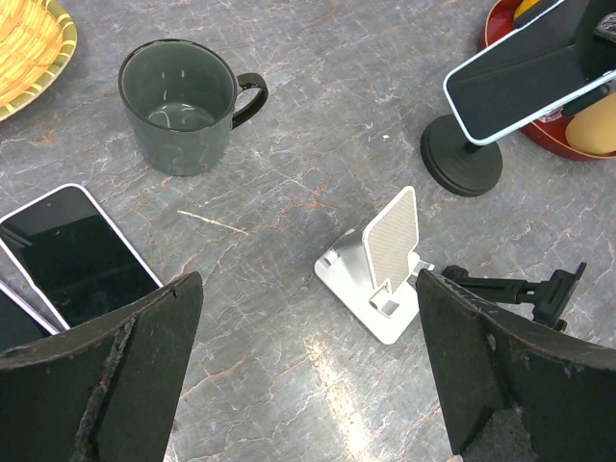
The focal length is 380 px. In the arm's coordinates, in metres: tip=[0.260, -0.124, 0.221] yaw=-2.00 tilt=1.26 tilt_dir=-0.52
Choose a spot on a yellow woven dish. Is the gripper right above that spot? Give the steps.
Yellow woven dish: pixel (37, 29)
Where the gripper would land: (249, 336)
Error right in the image ≈ -0.216 m
Error up in the image ≈ 0.268 m
Image right, in the arm's axes = (cos(yaw), sin(yaw)) = (cos(-2.00), sin(-2.00)) = (-0.416, -0.909)
Image up, in the arm's axes = (-sin(yaw), cos(yaw)) = (0.909, -0.416)
Move = error right · image right + error up · image up = -0.216 · (-0.416, -0.909) + 0.268 · (0.909, -0.416) = (0.333, 0.085) m
Goal = tip + move = (0.260, -0.124) + (0.333, 0.085) = (0.593, -0.039) m
Distance to move = √(0.333² + 0.085²) = 0.344 m
Lined up (within 0.02 m)? 0.344 ≥ 0.02, so no
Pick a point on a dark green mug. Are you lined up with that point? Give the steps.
Dark green mug: pixel (180, 90)
Where the gripper would land: (249, 336)
Error right in the image ≈ -0.082 m
Error up in the image ≈ 0.214 m
Image right, in the arm's axes = (cos(yaw), sin(yaw)) = (cos(-2.00), sin(-2.00)) = (-0.416, -0.909)
Image up, in the arm's axes = (-sin(yaw), cos(yaw)) = (0.909, -0.416)
Move = error right · image right + error up · image up = -0.082 · (-0.416, -0.909) + 0.214 · (0.909, -0.416) = (0.229, -0.014) m
Goal = tip + move = (0.260, -0.124) + (0.229, -0.014) = (0.489, -0.138) m
Distance to move = √(0.229² + (-0.014)²) = 0.229 m
Lined up (within 0.02 m)? 0.229 ≥ 0.02, so no
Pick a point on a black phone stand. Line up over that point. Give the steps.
Black phone stand: pixel (467, 168)
Where the gripper would land: (249, 336)
Error right in the image ≈ 0.247 m
Error up in the image ≈ 0.198 m
Image right, in the arm's axes = (cos(yaw), sin(yaw)) = (cos(-2.00), sin(-2.00)) = (-0.416, -0.909)
Image up, in the arm's axes = (-sin(yaw), cos(yaw)) = (0.909, -0.416)
Move = error right · image right + error up · image up = 0.247 · (-0.416, -0.909) + 0.198 · (0.909, -0.416) = (0.077, -0.307) m
Goal = tip + move = (0.260, -0.124) + (0.077, -0.307) = (0.337, -0.431) m
Distance to move = √(0.077² + (-0.307)²) = 0.317 m
Lined up before moving (within 0.02 m)? 0.317 ≥ 0.02, so no
